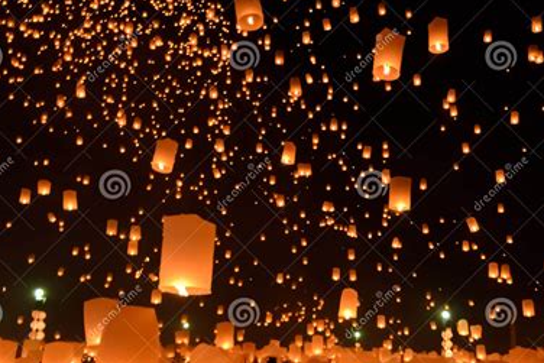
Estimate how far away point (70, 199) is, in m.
12.125
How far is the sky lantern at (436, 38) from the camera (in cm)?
723.8
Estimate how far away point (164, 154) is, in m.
7.664
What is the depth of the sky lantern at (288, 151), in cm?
1035.2
